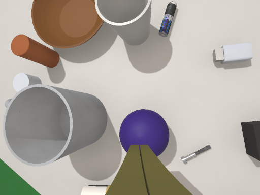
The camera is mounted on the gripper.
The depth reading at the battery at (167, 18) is 24 cm.
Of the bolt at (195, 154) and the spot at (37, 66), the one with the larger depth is the spot at (37, 66).
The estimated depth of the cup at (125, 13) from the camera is 25 cm.
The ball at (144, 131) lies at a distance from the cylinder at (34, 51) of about 20 cm.
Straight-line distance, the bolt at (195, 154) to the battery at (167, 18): 20 cm.
